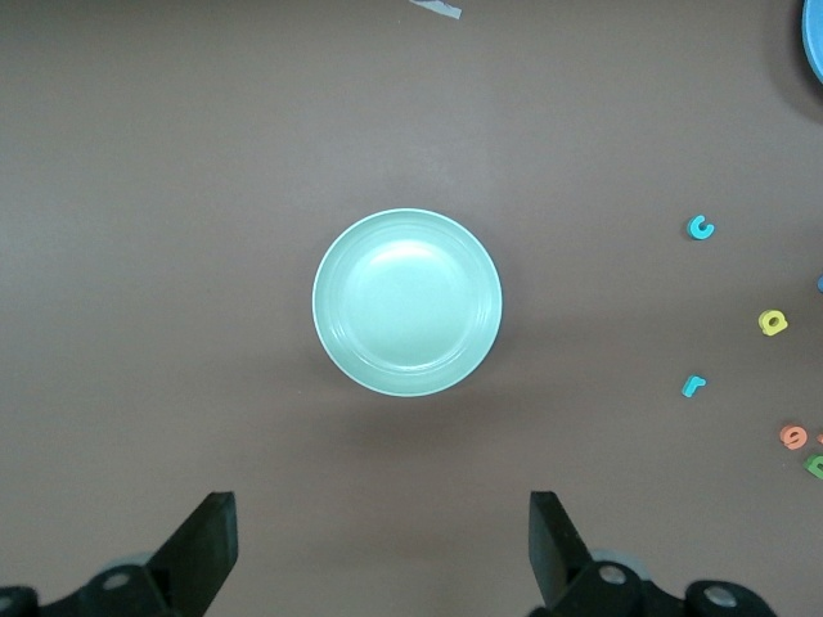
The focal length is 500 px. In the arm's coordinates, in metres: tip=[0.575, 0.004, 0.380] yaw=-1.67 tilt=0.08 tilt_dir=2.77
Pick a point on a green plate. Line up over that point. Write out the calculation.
Green plate: pixel (406, 301)
Spot straight below the gripper: (413, 315)
Error right in the image ≈ -0.007 m
Error up in the image ≈ 0.015 m
Image right, in the arm's axes = (cos(yaw), sin(yaw)) = (cos(-1.67), sin(-1.67)) = (-0.099, -0.995)
Image up, in the arm's axes = (-sin(yaw), cos(yaw)) = (0.995, -0.099)
Move = error right × image right + error up × image up = -0.007 × (-0.099, -0.995) + 0.015 × (0.995, -0.099) = (0.016, 0.005) m
New position = tip + move = (0.575, 0.004) + (0.016, 0.005) = (0.591, 0.009) m
Distance to move = √(0.016² + 0.005²) = 0.017 m
Lined up already (within 0.02 m)? 0.017 < 0.02, so yes
